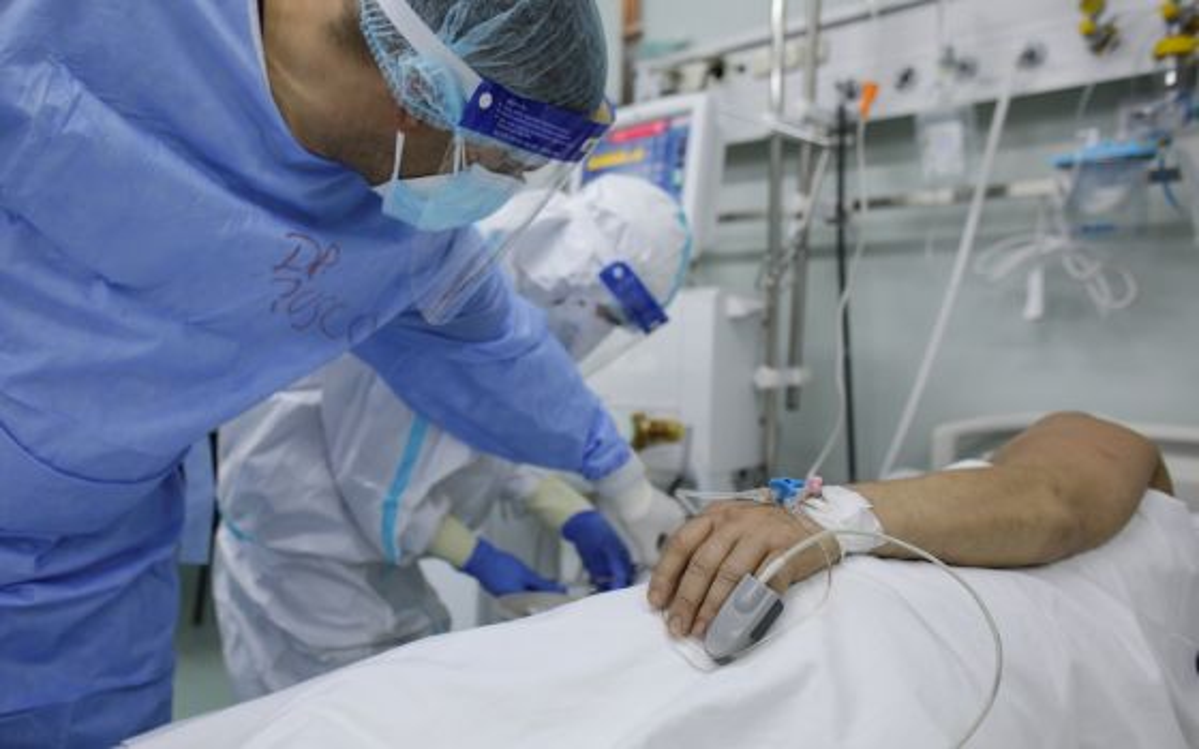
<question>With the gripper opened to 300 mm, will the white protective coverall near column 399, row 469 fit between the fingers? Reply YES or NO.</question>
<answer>NO</answer>
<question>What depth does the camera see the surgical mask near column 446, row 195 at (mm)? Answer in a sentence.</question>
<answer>The depth of the surgical mask near column 446, row 195 is 978 mm.</answer>
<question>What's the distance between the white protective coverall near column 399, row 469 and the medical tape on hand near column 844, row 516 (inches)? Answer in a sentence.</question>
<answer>The medical tape on hand near column 844, row 516 lies at a distance from the white protective coverall near column 399, row 469 of about 26.2 in.</answer>
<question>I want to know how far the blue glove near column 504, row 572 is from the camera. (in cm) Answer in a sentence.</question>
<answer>The z-distance from the camera to the blue glove near column 504, row 572 is 146.3 cm.</answer>
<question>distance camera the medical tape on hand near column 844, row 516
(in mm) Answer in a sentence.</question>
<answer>From the viewpoint of this photo, the medical tape on hand near column 844, row 516 is 924 mm away.</answer>
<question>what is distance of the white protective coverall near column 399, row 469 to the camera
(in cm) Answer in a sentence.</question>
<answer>The z-distance from the camera to the white protective coverall near column 399, row 469 is 137.5 cm.</answer>
